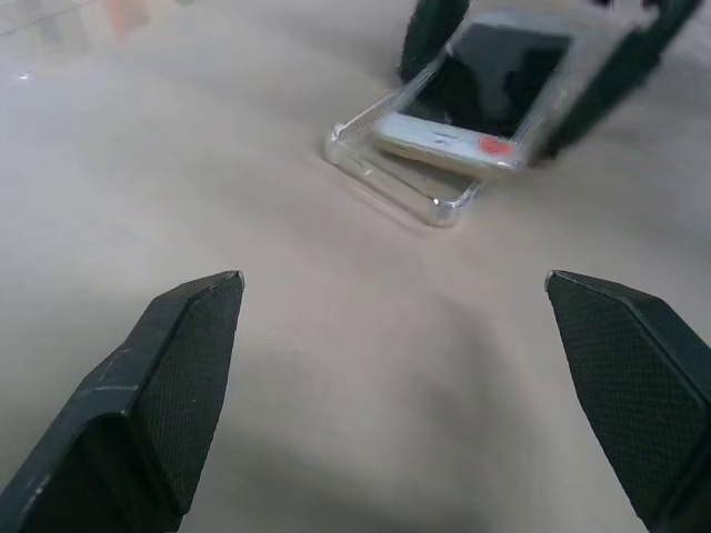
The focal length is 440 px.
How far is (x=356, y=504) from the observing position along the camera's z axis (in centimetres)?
9.2

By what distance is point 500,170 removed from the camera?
15.6 cm

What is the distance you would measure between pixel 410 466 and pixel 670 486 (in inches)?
2.00

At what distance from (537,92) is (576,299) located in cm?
11.7

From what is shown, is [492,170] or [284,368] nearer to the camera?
[284,368]

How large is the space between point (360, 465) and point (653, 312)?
0.216 feet

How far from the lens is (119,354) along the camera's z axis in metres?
0.062

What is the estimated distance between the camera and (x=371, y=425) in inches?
4.07

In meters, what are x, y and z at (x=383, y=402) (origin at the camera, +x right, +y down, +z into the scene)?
(0.007, 0.033, 0.107)

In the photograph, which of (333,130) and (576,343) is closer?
(576,343)

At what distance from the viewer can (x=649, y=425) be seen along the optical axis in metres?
0.065

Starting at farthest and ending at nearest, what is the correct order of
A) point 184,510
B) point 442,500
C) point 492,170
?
point 492,170, point 442,500, point 184,510

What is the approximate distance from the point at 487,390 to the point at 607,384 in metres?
0.037

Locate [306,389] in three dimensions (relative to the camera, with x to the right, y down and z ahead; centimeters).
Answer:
(-1.2, 3.0, 10.7)

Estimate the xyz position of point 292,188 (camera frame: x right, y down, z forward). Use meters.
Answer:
(-0.022, -0.029, 0.157)

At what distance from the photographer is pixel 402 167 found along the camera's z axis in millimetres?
168

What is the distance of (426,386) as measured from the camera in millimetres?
110

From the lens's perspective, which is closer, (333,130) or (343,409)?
(343,409)

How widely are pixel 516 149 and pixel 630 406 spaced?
11.1 centimetres

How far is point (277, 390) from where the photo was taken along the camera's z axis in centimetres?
10.6

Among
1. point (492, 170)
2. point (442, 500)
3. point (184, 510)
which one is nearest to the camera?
point (184, 510)

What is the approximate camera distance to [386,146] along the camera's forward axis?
0.557 feet

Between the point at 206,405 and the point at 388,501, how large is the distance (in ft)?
0.148
